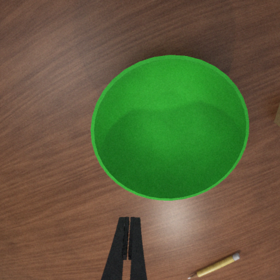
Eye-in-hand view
The surface at <268, 226> — depth (millimeters)? Number only.
Answer:
335
Tell me whether the bowl seen at <170, 127> is closer to the camera than the marker seen at <216, 266>.
Answer:
Yes
Say which is nearer to the lens: the surface at <23, 47> or the surface at <4, 155>.
Answer:
surface at <23, 47>
Is the surface at <80, 18> at a shallower depth than the surface at <36, 118>?
Answer:
Yes
If I'm looking through this camera, how far away is the surface at <228, 126> (millimeters)? Number only.
Answer:
224
Distance, the marker seen at <216, 266> to the surface at <36, 118> (millimeters)? Number only.
Answer:
395
does the camera sit more than 630 millimetres from the surface at <255, 219>
Answer:
No
